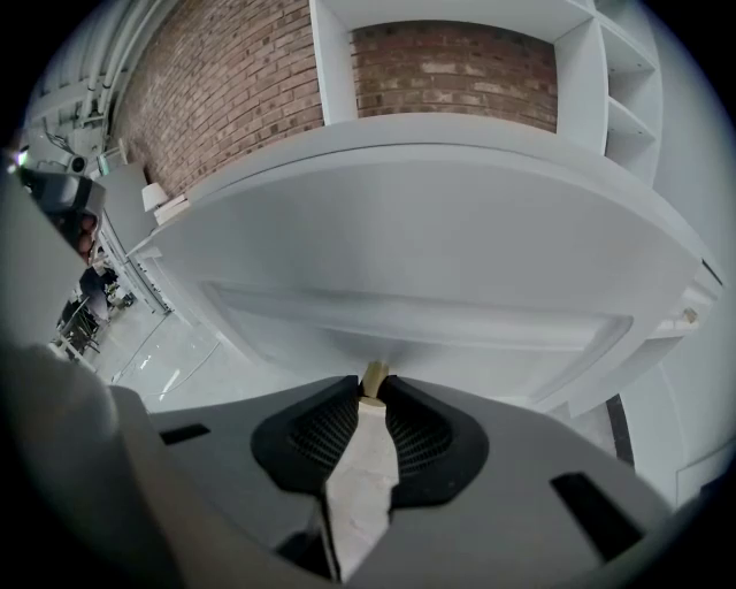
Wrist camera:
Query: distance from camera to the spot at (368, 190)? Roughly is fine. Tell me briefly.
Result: Somewhere near 2 inches.
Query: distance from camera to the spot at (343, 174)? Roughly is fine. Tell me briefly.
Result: Maybe 2 inches.
